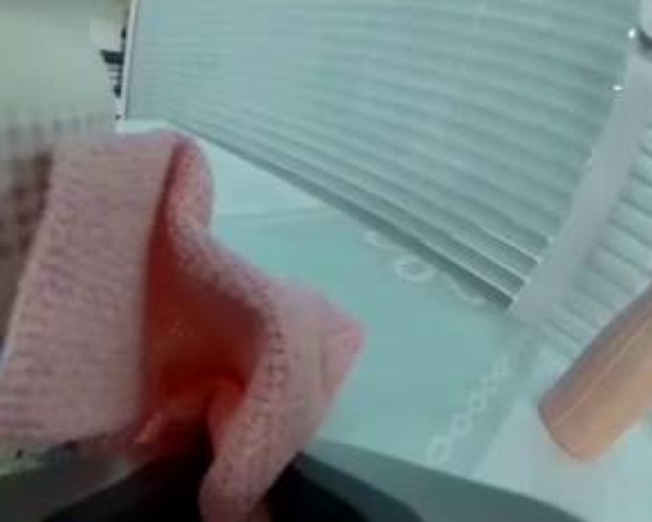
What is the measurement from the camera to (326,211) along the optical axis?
0.419 metres

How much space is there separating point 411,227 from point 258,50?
0.385m

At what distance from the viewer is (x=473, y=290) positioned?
35.2 cm

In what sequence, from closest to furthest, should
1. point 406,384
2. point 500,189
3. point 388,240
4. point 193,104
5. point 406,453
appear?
point 406,453 → point 406,384 → point 500,189 → point 388,240 → point 193,104

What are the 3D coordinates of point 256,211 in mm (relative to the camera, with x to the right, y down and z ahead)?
(-73, -54, 357)

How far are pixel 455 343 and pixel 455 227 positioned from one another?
0.521 ft

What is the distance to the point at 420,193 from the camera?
391 mm

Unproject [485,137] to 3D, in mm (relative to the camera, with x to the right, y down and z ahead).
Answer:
(164, -122, 333)

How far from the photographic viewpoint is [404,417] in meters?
0.174

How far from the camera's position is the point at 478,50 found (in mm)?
314

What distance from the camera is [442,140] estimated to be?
0.361 metres

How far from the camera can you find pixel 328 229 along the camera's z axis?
1.214 ft

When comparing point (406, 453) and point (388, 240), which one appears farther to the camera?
point (388, 240)

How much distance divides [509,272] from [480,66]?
0.680ft

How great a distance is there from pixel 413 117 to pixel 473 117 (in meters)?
0.069

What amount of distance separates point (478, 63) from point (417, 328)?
27.0 centimetres

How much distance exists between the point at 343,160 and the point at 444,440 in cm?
36.4

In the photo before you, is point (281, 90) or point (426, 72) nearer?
point (426, 72)

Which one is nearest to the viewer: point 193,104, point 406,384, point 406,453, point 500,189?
point 406,453

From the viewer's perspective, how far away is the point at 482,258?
1.177 feet

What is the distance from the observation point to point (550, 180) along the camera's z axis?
11.86 inches

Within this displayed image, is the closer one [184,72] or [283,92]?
[283,92]

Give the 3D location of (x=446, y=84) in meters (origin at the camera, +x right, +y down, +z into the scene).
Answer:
(0.136, -0.186, 0.344)
